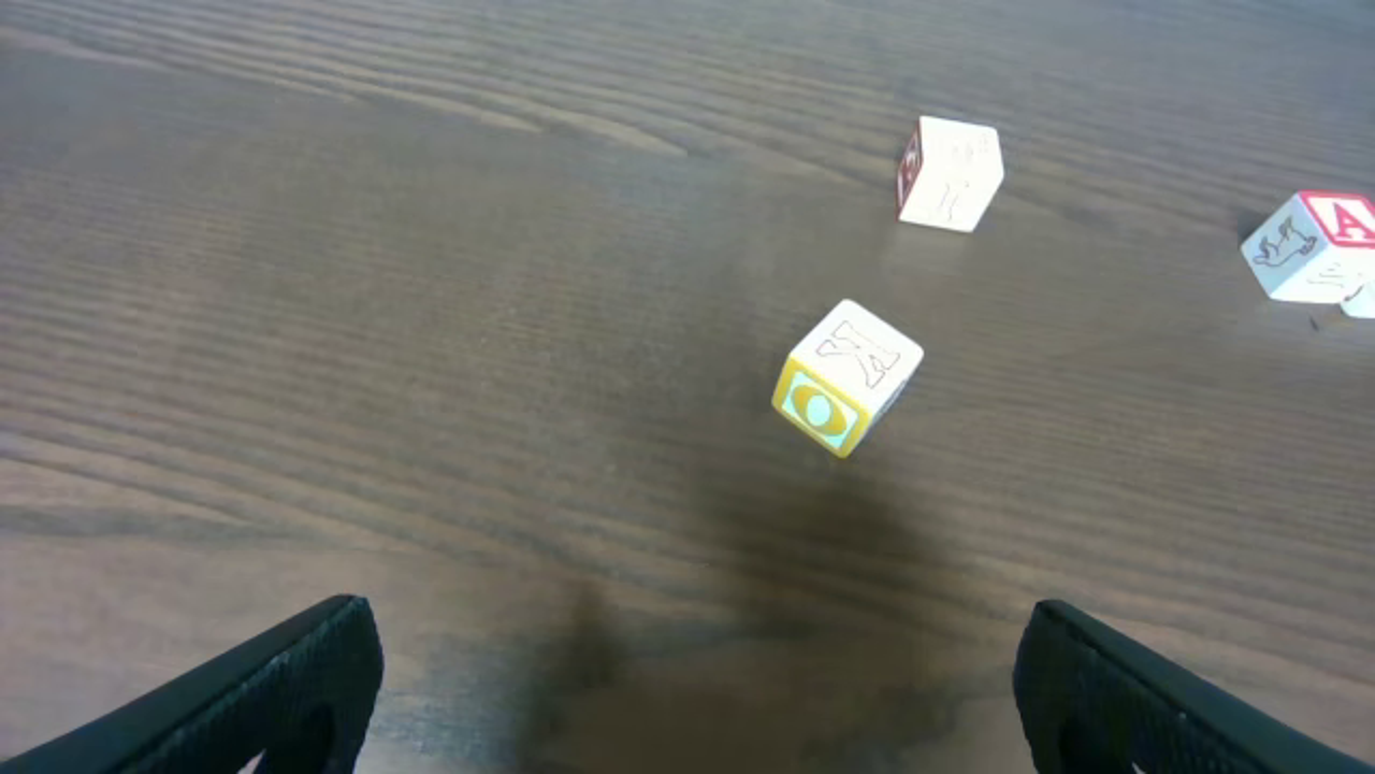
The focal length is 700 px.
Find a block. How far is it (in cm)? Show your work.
Pixel: (851, 364)
Edges: (803, 431), (882, 321)
Apparent size = √((882 - 803)² + (431 - 321)²) = 135 px
True size ≈ 4.1 cm
Depth = focal length · true size / apparent size = 700 · 4.1 / 135 = 21.3 cm
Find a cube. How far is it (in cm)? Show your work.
Pixel: (1311, 250)
Edges: (1308, 192), (1308, 302)
Apparent size = 302 - 192 = 110 px
True size ≈ 4.2 cm
Depth = focal length · true size / apparent size = 700 · 4.2 / 110 = 26.7 cm
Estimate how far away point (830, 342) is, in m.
0.206
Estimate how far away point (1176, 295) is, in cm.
27.2
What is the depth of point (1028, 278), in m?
0.269
